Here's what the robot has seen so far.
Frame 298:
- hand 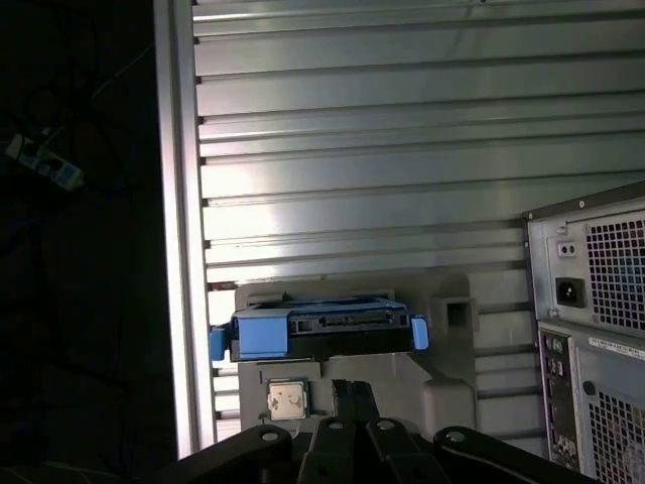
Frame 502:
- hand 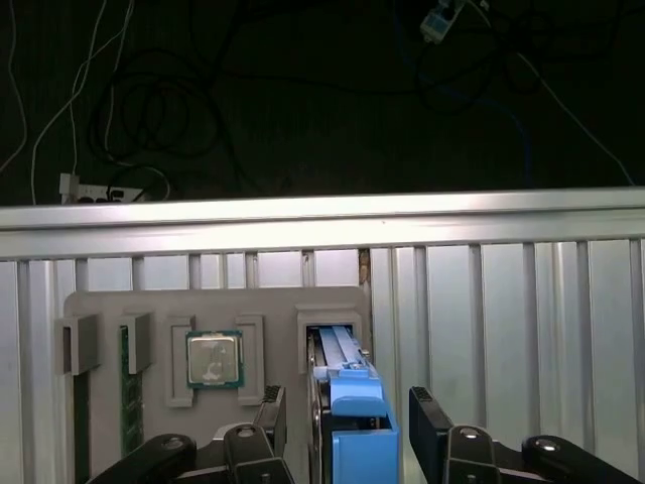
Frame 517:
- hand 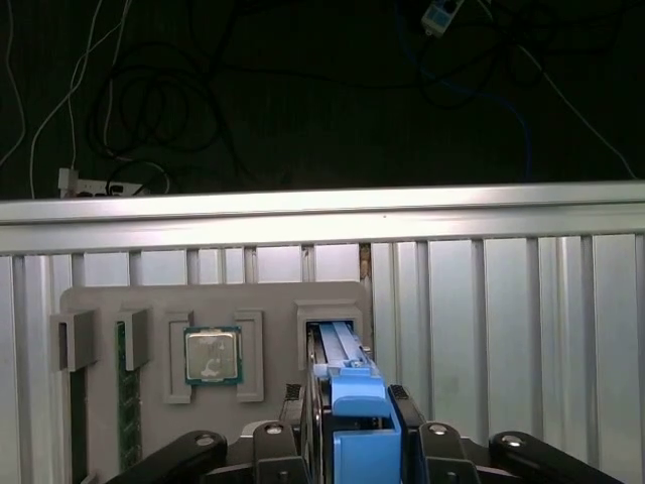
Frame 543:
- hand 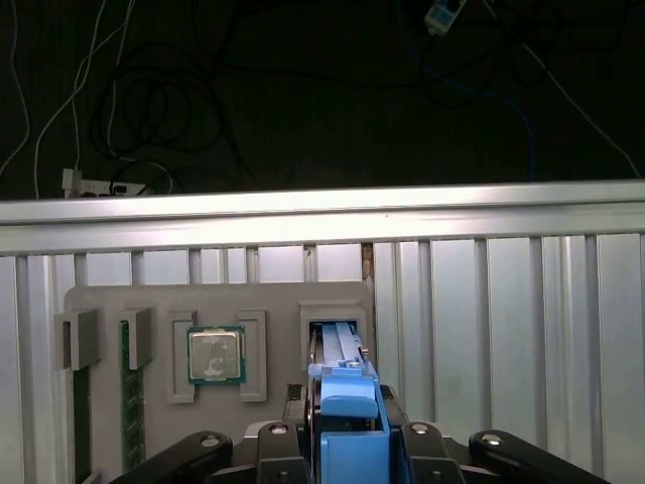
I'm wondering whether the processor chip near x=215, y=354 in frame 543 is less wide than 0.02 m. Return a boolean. False
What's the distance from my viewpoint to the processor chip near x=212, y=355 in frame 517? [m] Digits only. 0.255
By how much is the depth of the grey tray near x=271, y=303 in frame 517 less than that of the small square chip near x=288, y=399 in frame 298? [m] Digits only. 0.080
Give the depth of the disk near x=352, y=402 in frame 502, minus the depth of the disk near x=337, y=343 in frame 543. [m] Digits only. -0.068
